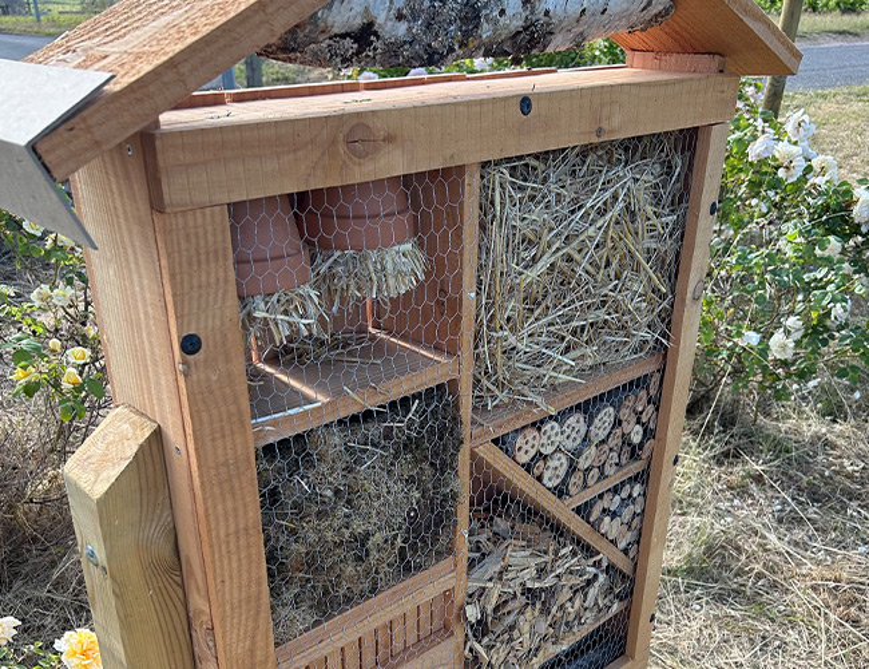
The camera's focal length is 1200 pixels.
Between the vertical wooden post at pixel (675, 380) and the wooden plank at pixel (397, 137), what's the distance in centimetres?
61.6
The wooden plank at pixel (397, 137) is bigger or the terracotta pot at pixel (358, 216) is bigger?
wooden plank
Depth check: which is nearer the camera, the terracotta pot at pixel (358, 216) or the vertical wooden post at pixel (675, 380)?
terracotta pot
